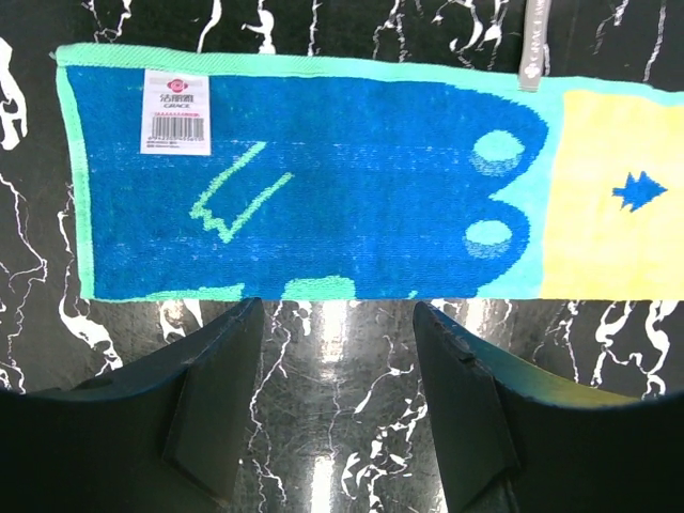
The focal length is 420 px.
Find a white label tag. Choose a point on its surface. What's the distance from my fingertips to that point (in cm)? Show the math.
Where the fingertips would meet: at (338, 314), depth ≈ 14.9 cm
White label tag: at (176, 127), depth ≈ 21.8 cm
Ahead = object depth − fingertip depth = 21.8 − 14.9 = 6.9 cm
Right of the fingertips ≈ -8.6 cm
Down from the fingertips ≈ -8.9 cm
Distance = √(ahead² + right² + down²) = √(6.9² + (-8.6)² + (-8.9)²) = 14.2 cm
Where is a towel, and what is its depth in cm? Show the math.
Location: (357, 179)
Edges: (369, 61), (369, 298)
Size in the image = 298 − 61 = 237 px
Physical size ≈ 13.4 cm
Depth = focal length × physical size ÷ size in the image = 420 × 13.4 ÷ 237 = 23.7 cm
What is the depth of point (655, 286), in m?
0.28
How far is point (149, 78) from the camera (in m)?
0.21
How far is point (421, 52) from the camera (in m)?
0.23
